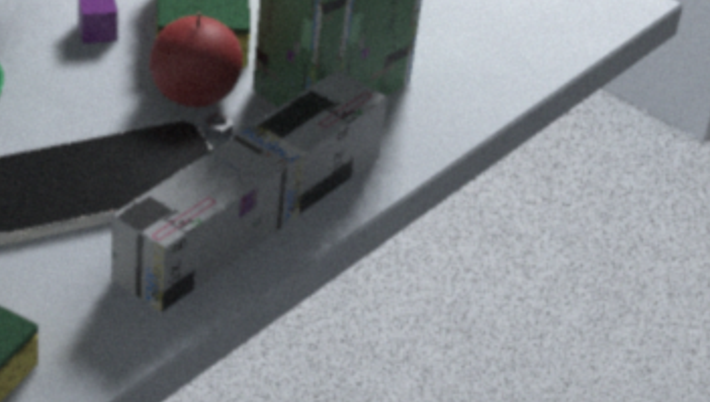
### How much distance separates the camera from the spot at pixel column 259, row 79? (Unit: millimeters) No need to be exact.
1187 mm

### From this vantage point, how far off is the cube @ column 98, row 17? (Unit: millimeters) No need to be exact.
1208 mm

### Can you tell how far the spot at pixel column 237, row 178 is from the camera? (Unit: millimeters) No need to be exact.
1046 mm

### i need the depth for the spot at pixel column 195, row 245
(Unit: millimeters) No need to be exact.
1019 mm

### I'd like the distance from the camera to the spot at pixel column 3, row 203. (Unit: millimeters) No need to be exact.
1072 mm

